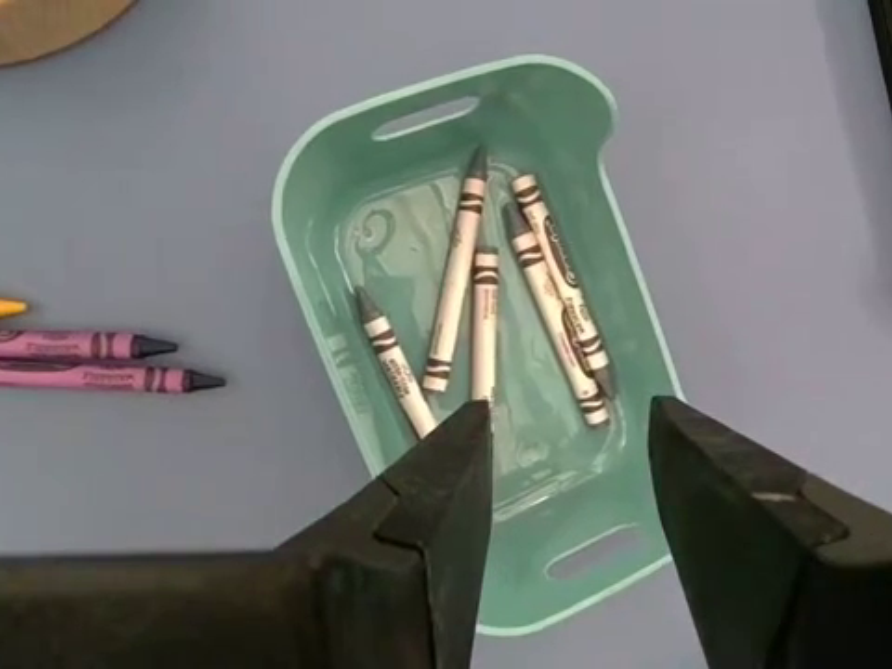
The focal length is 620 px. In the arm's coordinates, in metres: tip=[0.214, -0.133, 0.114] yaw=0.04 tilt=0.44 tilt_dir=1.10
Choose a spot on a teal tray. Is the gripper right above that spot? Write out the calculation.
Teal tray: pixel (634, 318)
Going straight down, the gripper lands at: (464, 390)
Gap right in the image ≈ 0.057 m
Gap up in the image ≈ 0.027 m
Image right, in the arm's axes = (cos(yaw), sin(yaw)) = (cos(0.04), sin(0.04)) = (0.999, 0.040)
Image up, in the arm's axes = (-sin(yaw), cos(yaw)) = (-0.040, 0.999)
Move = gap right × image right + gap up × image up = 0.057 × (0.999, 0.040) + 0.027 × (-0.040, 0.999) = (0.056, 0.029) m
Target = tip + move = (0.214, -0.133) + (0.056, 0.029) = (0.270, -0.104) m
Distance to move = √(0.056² + 0.029²) = 0.063 m
Lined up (within 0.02 m)? 0.063 ≥ 0.02, so no
